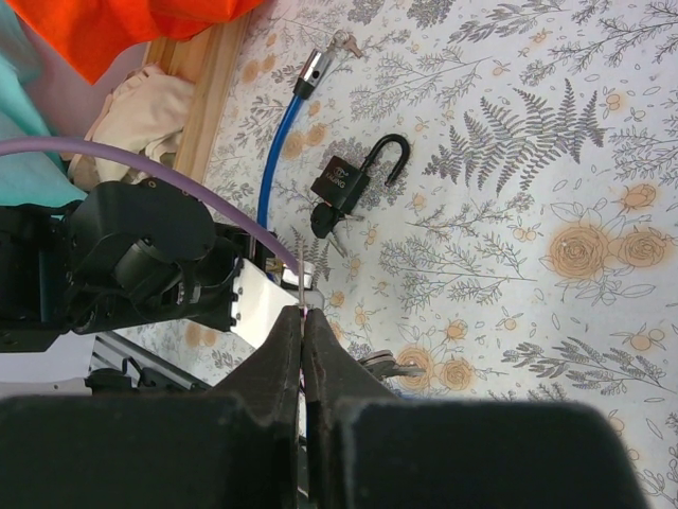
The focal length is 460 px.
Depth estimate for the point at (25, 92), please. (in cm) 68.0 cm
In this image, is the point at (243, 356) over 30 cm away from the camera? yes
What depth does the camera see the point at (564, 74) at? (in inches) 15.9 in
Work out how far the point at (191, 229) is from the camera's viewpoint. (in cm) 26.3 cm
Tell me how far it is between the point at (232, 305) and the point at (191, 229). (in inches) 4.2 in
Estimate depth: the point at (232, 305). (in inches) 13.9 in
